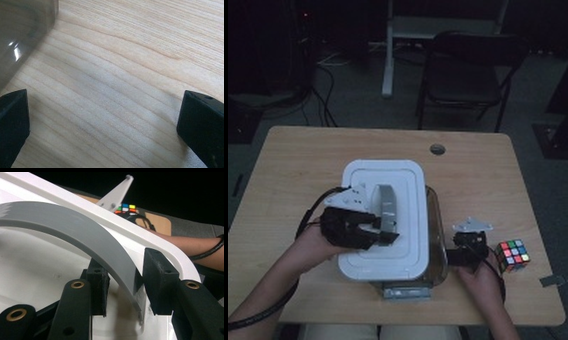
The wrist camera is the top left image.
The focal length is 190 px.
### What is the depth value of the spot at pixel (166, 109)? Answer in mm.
About 111 mm.

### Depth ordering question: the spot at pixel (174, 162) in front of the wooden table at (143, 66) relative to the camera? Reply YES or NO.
YES

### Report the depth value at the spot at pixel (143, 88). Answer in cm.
About 11.7 cm.

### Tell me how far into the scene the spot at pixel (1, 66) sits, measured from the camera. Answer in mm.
Around 112 mm.

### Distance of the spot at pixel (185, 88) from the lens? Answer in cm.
That's 12.0 cm.

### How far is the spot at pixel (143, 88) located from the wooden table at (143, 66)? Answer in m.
Roughly 0.015 m in a straight line.

